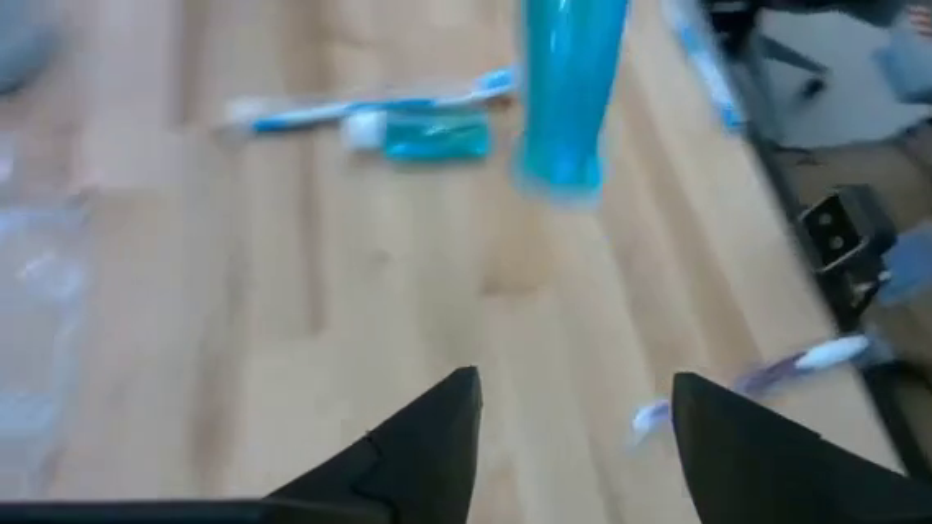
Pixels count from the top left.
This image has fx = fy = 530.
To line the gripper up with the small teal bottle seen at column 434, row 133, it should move 73 millimeters left and 39 millimeters up.
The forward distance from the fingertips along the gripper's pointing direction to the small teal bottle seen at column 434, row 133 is 266 millimeters.
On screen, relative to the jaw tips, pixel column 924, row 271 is higher.
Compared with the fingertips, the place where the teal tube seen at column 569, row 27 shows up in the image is higher.
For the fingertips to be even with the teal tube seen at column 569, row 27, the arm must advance 58 millimeters.
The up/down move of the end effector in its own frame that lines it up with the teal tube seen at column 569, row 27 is 75 millimeters up.
